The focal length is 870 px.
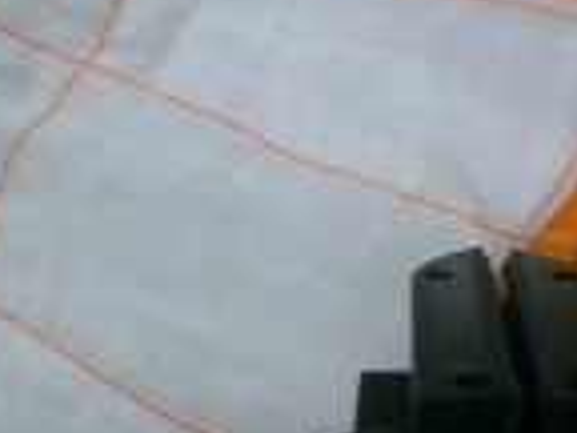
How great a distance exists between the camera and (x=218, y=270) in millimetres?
141

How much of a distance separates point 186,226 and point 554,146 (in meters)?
0.060

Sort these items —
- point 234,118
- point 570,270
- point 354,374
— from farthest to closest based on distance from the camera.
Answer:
point 234,118
point 354,374
point 570,270

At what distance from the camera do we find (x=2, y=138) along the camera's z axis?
0.162 m

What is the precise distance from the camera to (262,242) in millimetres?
140

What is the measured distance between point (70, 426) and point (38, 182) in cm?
4.3

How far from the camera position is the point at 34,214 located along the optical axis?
159 mm

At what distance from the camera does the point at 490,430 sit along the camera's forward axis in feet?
0.239

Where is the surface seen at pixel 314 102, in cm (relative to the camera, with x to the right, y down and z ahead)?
(0.5, -1.9, 14.6)

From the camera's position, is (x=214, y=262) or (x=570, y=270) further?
(x=214, y=262)

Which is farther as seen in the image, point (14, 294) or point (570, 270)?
point (14, 294)

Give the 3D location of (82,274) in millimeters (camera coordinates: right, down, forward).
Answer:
(-34, 10, 152)

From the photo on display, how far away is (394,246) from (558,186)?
0.085 ft

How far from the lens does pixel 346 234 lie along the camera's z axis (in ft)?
0.443

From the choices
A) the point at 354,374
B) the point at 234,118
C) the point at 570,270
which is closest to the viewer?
the point at 570,270

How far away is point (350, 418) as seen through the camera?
0.122 m

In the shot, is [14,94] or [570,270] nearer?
[570,270]

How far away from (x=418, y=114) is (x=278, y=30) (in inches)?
1.21

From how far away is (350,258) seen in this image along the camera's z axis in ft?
0.437

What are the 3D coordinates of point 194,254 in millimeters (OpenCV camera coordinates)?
(-15, 6, 144)

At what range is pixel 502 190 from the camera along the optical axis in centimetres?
12.6

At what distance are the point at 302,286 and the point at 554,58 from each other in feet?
0.170

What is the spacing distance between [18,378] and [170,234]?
0.039 meters
